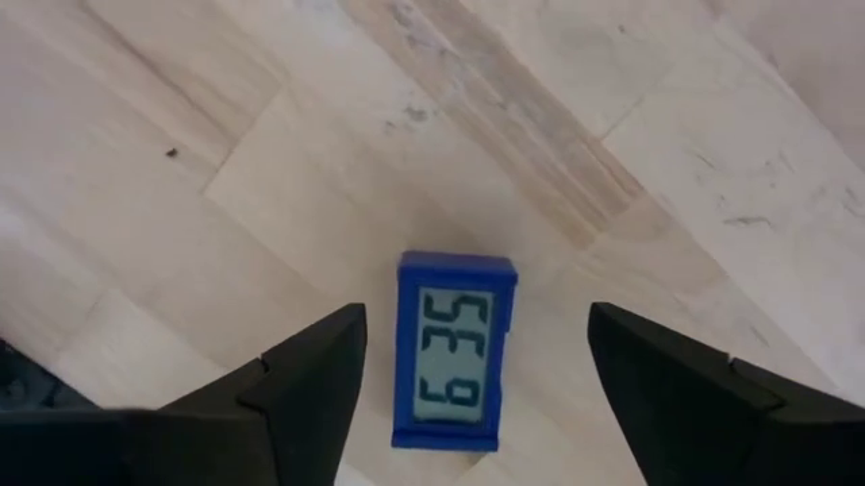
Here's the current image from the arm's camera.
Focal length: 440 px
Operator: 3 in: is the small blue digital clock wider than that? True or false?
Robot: false
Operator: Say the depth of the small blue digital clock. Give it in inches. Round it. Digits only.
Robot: 5
